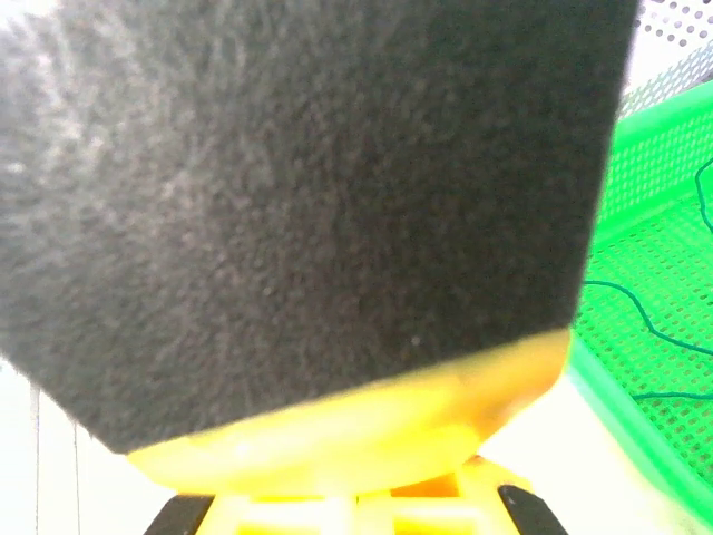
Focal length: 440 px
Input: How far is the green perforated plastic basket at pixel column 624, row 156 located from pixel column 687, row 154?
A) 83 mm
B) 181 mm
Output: A)
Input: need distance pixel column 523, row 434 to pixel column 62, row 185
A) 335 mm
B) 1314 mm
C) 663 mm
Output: A)
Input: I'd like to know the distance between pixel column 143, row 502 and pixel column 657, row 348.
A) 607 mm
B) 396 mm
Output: B)
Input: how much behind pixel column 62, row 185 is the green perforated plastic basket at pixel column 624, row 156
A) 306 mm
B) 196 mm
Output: A)
